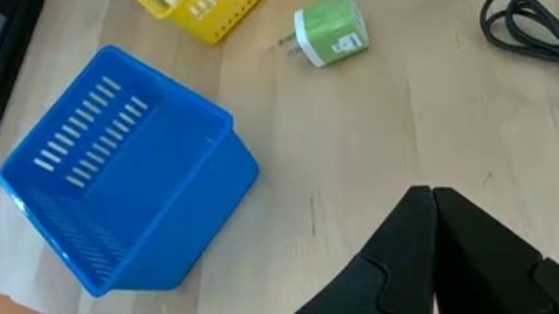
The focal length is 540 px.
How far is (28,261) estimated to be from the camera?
1.360 ft

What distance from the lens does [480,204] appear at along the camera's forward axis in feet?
0.847

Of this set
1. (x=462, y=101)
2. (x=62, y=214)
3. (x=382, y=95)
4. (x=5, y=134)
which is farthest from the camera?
(x=5, y=134)

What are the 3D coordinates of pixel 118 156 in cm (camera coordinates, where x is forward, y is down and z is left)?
(41.5, -0.2, 11.5)

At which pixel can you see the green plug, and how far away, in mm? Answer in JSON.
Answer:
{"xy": [329, 33], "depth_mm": 330}

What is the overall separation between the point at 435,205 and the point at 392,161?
20.8cm

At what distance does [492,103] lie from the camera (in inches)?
10.99

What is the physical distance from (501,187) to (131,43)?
34.9 centimetres

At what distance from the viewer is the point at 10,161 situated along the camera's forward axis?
0.379 meters

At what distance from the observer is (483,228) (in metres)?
0.080

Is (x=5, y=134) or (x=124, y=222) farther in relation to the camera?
(x=5, y=134)

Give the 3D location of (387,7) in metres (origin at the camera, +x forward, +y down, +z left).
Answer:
(0.352, -0.102, -0.074)

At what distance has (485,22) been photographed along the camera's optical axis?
29.8 centimetres

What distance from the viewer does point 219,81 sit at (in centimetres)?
40.2

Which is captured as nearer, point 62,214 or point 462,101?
point 462,101

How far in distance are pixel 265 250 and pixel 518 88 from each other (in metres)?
0.168

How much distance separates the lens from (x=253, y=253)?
0.316m

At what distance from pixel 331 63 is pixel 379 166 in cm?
9.0
